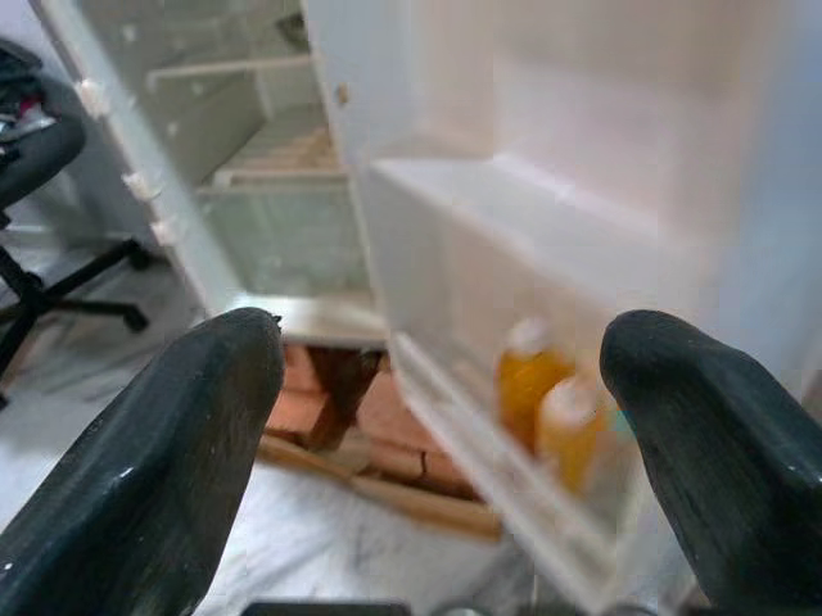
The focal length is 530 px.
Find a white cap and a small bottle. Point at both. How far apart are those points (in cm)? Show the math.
White cap: at (569, 404), depth: about 43.4 cm
Small bottle: at (532, 366), depth: about 46.9 cm
Difference in the image plane: about 3.6 cm
Depth difference = 46.9 - 43.4 = 3.5 cm
Distance = sqrt(difference in the image plane^2 + depth difference^2) = sqrt(3.6^2 + 3.5^2) = 5.0 cm
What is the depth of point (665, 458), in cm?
8.2
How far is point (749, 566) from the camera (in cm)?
6.6
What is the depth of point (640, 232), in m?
0.36
